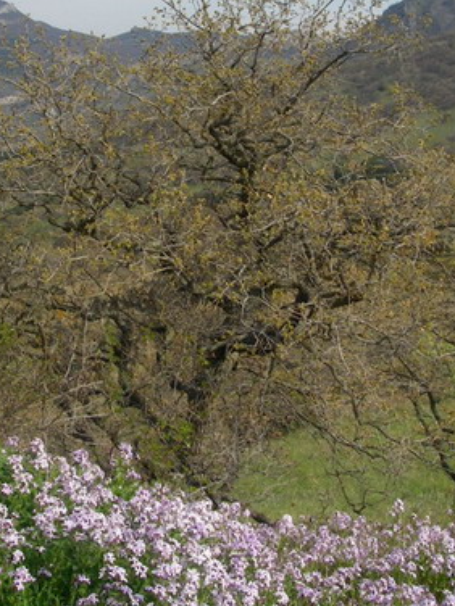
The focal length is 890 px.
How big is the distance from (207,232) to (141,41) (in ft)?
13.0

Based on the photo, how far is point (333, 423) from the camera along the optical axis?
39.2 feet

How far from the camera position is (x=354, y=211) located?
12312 mm

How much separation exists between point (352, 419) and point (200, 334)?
8.85ft

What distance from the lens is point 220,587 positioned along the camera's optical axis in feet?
16.5

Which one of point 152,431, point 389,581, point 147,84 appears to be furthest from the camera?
point 147,84

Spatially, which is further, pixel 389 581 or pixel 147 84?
pixel 147 84

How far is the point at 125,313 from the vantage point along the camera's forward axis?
12675 millimetres

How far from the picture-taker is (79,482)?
599cm

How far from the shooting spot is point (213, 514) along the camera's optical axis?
19.3 ft

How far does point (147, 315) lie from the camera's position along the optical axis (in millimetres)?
12789

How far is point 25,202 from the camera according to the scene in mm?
13730

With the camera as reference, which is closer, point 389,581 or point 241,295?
point 389,581

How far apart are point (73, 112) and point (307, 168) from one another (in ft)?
12.1

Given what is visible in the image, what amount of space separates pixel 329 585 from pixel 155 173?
28.8 ft

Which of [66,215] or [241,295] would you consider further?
[66,215]

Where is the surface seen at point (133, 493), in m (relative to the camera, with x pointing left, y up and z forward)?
(0.67, -1.35, 6.44)

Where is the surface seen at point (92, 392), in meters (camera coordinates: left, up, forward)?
(1.83, -1.21, 12.15)

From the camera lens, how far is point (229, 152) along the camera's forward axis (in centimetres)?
1324

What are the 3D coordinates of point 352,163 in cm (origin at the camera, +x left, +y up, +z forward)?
(-188, 210, 1341)

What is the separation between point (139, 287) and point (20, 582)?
778 cm

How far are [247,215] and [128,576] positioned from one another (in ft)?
26.0

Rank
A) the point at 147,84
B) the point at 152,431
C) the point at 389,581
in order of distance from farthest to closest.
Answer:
the point at 147,84, the point at 152,431, the point at 389,581
